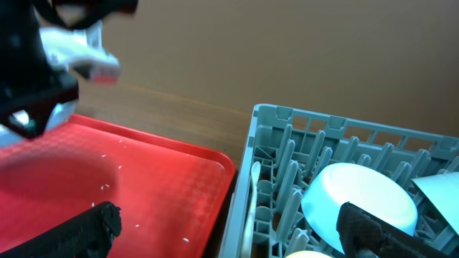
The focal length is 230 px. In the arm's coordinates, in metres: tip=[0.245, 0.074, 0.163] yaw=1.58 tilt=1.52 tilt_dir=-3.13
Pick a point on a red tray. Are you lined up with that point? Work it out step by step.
Red tray: at (168, 176)
Spot straight below the gripper: below the image
Gap right in the image ~ -0.075 m
Gap up in the image ~ 0.221 m
Image right, in the arm's axes = (cos(yaw), sin(yaw)) = (cos(1.58), sin(1.58)) = (-0.009, 1.000)
Image up, in the arm's axes = (-sin(yaw), cos(yaw)) = (-1.000, -0.009)
Move = gap right * image right + gap up * image up = -0.075 * (-0.009, 1.000) + 0.221 * (-1.000, -0.009) = (-0.220, -0.077) m
Goal = tip + move = (0.245, 0.074) + (-0.220, -0.077) = (0.025, -0.003) m
Distance to move = sqrt((-0.220)**2 + (-0.077)**2) = 0.233 m
Lined up (within 0.02 m)? 0.233 >= 0.02, so no
